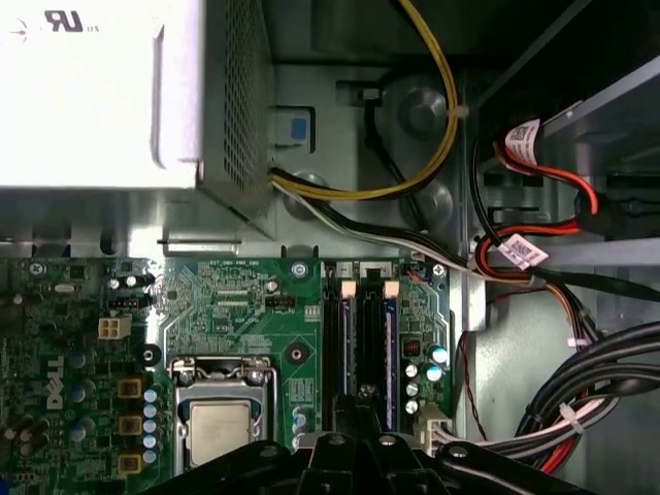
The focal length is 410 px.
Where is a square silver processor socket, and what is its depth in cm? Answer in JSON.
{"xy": [219, 423], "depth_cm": 20.1}
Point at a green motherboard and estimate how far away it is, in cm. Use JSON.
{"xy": [110, 342], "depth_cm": 20.6}
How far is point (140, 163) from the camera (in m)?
0.070
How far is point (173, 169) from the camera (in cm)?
7.1
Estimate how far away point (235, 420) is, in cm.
20.2
